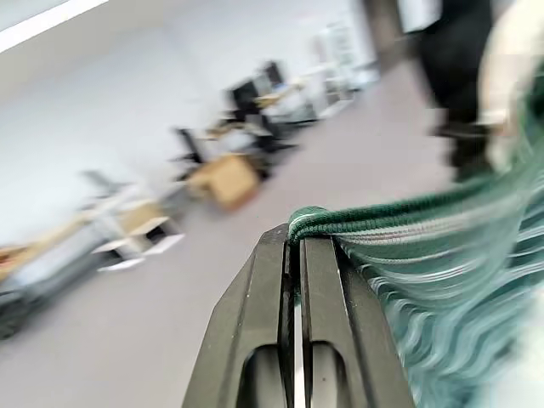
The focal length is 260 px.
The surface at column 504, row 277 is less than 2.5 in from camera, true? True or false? False
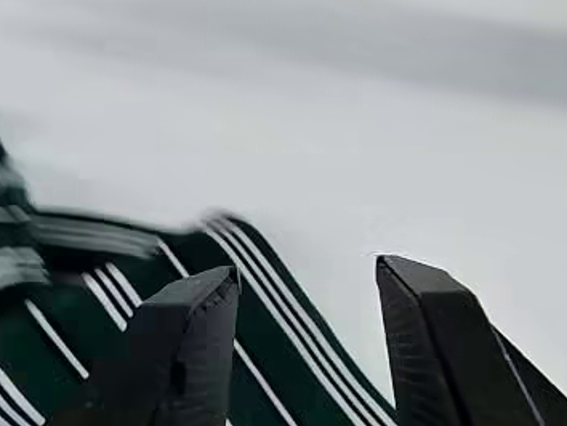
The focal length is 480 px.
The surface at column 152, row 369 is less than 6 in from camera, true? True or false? True
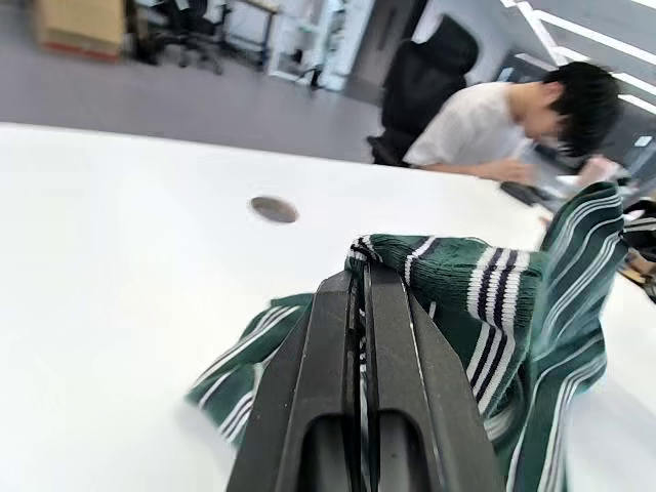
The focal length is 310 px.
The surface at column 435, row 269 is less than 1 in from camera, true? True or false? False
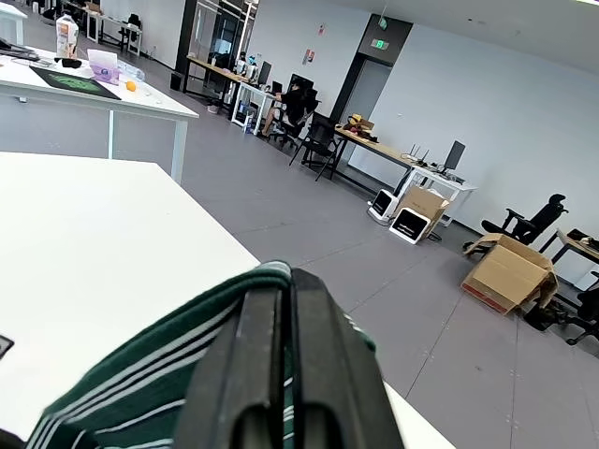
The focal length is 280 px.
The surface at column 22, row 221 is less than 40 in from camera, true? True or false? True
